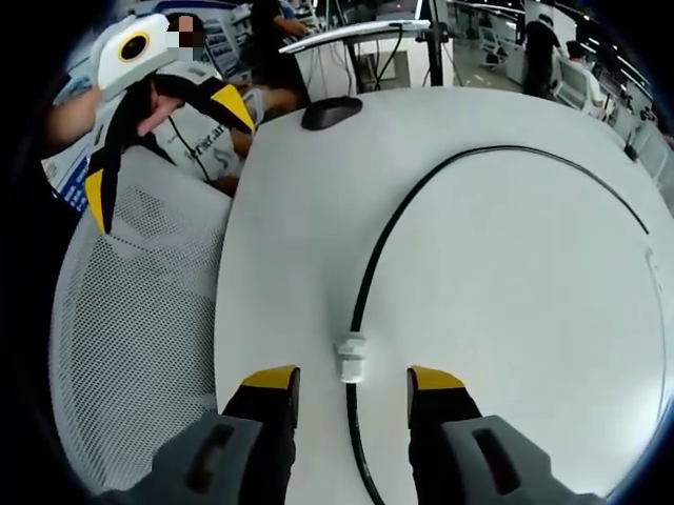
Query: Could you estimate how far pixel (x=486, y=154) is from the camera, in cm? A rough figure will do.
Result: ~20 centimeters
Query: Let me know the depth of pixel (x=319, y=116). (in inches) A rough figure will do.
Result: ~11 inches
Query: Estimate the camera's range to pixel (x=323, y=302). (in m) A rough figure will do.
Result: ~0.16 meters
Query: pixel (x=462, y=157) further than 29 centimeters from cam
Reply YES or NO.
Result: NO
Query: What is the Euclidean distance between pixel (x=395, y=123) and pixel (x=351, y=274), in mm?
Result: ~228 millimeters
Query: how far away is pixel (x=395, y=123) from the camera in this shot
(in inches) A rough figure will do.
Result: ~10 inches
